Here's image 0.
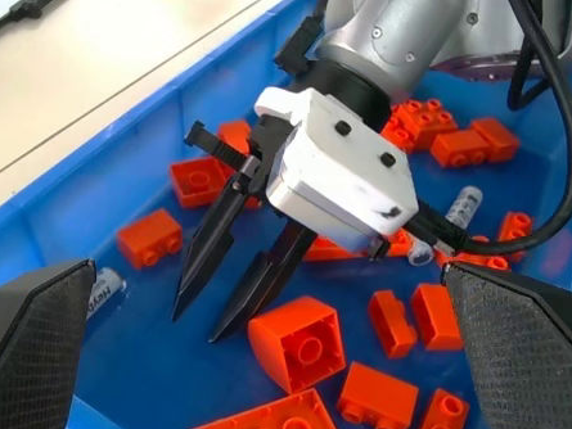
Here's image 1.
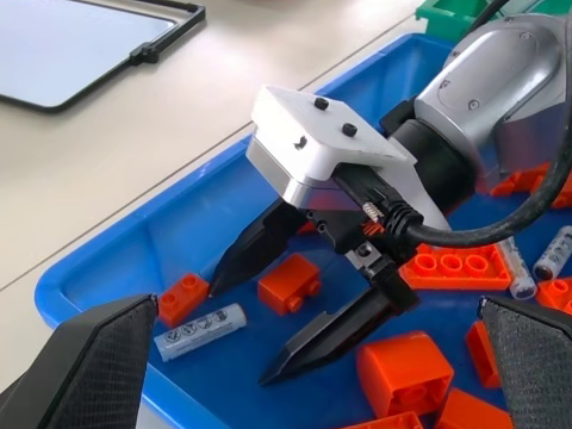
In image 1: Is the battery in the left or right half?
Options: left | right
left
